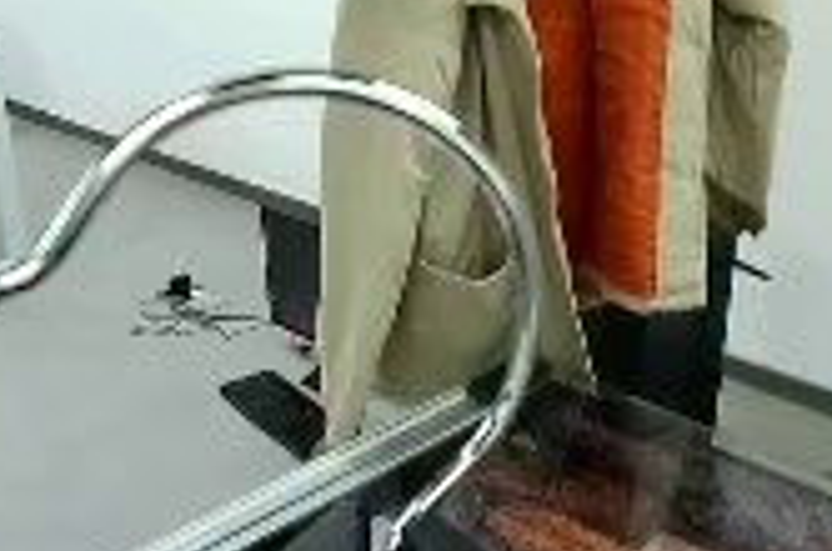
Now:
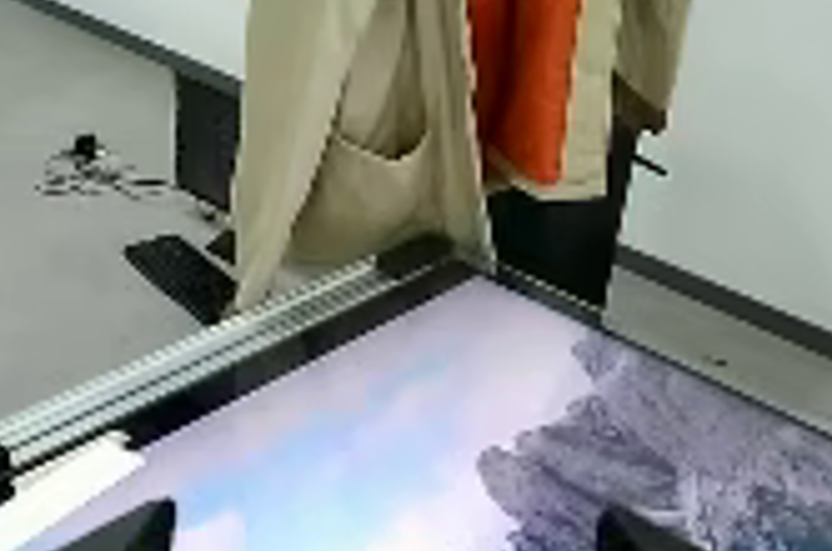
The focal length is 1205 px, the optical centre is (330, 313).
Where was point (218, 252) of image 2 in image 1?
[313, 387]
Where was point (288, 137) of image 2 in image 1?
[369, 265]
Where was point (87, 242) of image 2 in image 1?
[183, 382]
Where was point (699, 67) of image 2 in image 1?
[797, 163]
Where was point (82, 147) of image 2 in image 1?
[177, 288]
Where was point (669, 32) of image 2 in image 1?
[760, 128]
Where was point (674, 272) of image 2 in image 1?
[791, 376]
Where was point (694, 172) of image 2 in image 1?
[802, 270]
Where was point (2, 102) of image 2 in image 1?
[97, 249]
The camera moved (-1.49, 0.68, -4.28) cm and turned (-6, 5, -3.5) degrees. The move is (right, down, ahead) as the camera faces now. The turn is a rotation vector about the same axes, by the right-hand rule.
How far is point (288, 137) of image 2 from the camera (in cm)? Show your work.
Match in image 1: (369, 265)
Lens distortion: small
Without the rotation = (369, 265) rotated by (6, -5, 3.5) degrees = (270, 137)
Disparity in x = 270 − 288 = -18 px
Pixels from centre = 270 − 330 = -60 px
Depth = (focal length × move right − pixels from centre × move ahead) / disparity = (1205 × (-1.49) − (-60) × (-4.28)) / (-18) = (-1795.45 − 256.8) / (-18) = -2052.25 / (-18) = 114.0 cm
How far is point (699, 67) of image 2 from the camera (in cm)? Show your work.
Match in image 1: (797, 163)
Lens distortion: small
Without the rotation = (797, 163) rotated by (6, -5, 3.5) degrees = (698, 65)
Disparity in y = 65 − 67 = -2 px, too small to triangulate
Depth by eye ≈ 210.3 cm
